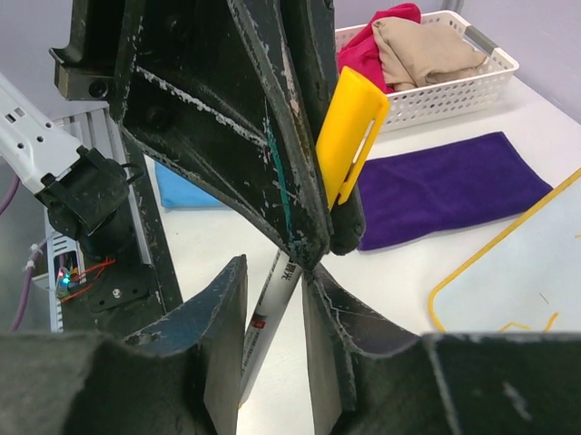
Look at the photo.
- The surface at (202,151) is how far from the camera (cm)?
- Around 12.7 centimetres
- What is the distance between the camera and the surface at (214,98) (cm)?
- Around 11.9 centimetres
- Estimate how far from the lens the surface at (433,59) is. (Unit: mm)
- Around 612 millimetres
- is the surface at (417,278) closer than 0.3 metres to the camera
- No
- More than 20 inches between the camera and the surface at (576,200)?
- No
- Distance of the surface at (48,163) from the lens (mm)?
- Around 387 millimetres
